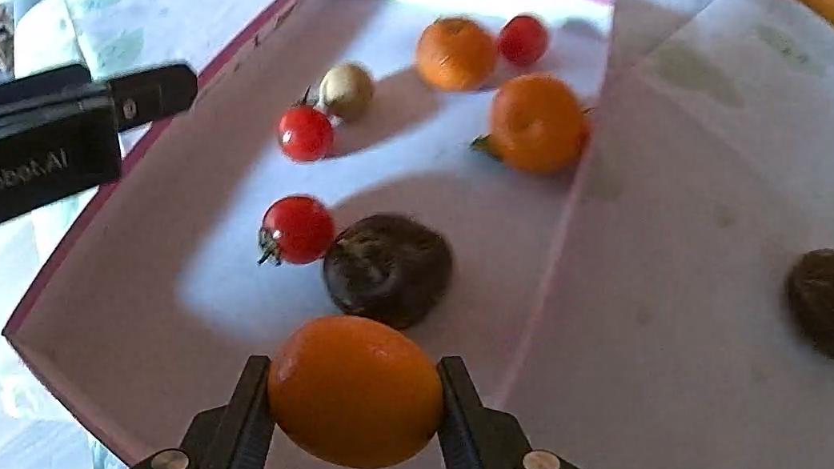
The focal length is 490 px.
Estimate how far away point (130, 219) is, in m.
0.22
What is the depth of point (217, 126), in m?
0.25
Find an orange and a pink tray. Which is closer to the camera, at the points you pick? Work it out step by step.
Orange: pixel (353, 390), depth ≈ 9.9 cm
Pink tray: pixel (170, 190), depth ≈ 23.3 cm
Depths: 9.9 < 23.3
Closer to the camera: orange
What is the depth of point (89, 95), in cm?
11.5
